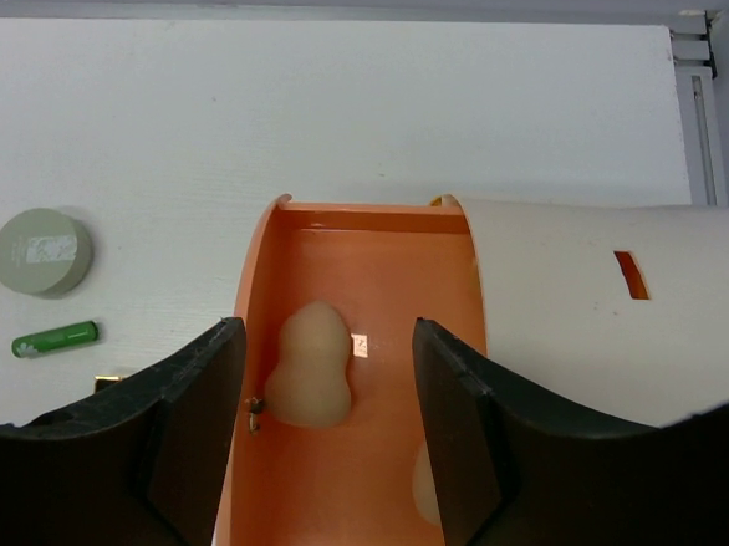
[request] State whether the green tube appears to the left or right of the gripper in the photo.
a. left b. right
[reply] a.
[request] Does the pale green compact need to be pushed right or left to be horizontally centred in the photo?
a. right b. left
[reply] a.
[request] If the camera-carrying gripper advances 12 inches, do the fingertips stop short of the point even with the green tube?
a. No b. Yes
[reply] a.
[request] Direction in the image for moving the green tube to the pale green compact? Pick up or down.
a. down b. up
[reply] b.
